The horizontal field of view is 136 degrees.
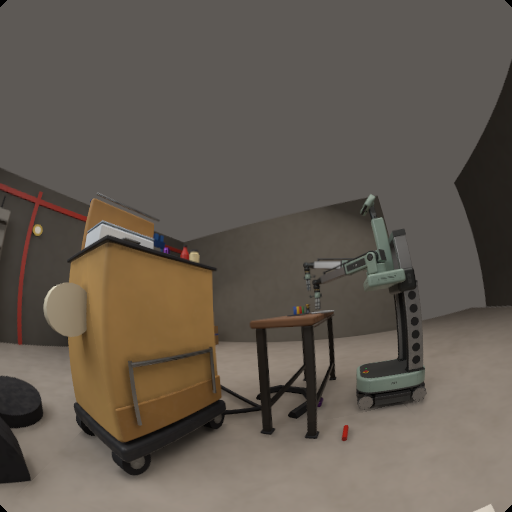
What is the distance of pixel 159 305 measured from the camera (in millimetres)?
1013

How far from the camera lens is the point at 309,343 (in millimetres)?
1121

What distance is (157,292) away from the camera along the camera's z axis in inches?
40.12

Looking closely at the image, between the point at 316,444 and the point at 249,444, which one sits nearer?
the point at 316,444

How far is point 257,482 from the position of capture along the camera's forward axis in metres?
0.593

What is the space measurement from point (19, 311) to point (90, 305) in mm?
4388

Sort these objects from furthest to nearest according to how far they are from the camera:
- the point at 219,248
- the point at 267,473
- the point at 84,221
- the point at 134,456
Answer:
the point at 219,248, the point at 84,221, the point at 267,473, the point at 134,456

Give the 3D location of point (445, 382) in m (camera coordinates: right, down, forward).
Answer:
(1.591, 1.062, 1.075)

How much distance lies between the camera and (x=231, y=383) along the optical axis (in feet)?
7.306

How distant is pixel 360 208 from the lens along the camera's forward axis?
5332 mm

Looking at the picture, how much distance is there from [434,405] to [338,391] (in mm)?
944

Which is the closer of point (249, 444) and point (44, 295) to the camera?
point (249, 444)

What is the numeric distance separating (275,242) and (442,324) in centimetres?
495.2

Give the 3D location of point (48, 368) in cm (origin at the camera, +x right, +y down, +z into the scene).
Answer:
(-279.9, 151.8, 163.3)

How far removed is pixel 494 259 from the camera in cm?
279.7

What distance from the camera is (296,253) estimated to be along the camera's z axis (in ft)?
19.302

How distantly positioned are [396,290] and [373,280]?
0.273 meters

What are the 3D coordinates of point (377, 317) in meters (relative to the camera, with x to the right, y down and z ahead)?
(3.002, 1.520, 4.588)

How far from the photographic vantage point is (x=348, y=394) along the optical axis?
4.993ft

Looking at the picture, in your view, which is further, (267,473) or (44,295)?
(44,295)

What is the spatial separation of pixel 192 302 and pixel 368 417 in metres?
1.439

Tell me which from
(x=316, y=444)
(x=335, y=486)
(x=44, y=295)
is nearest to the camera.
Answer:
(x=335, y=486)

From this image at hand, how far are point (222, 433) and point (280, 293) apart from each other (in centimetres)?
483.5
